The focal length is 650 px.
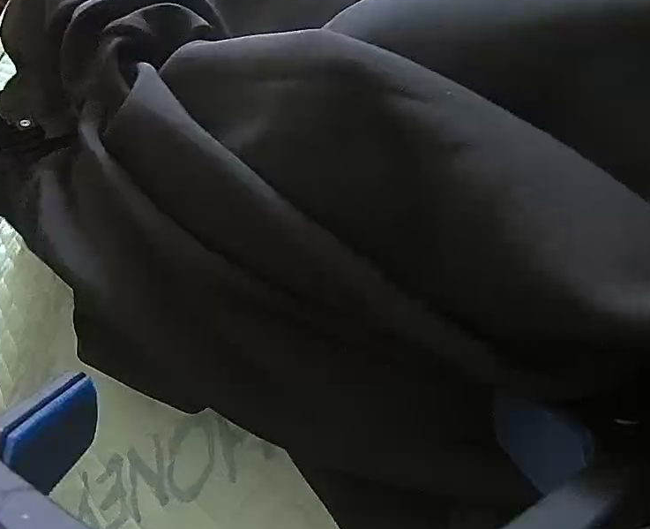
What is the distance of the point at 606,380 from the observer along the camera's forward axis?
0.098 metres

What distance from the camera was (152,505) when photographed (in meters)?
0.266

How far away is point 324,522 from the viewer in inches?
8.12

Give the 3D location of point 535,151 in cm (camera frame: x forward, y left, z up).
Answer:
(10.2, -3.4, 1.8)

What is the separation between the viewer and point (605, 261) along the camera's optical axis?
0.091 metres

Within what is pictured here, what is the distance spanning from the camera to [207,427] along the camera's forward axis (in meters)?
0.262

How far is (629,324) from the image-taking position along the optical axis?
0.086 meters

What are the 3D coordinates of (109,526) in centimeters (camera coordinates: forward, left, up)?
(28.0, 9.9, -12.4)

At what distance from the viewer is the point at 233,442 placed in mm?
248

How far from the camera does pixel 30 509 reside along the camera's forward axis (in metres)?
0.068

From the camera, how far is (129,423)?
299 mm
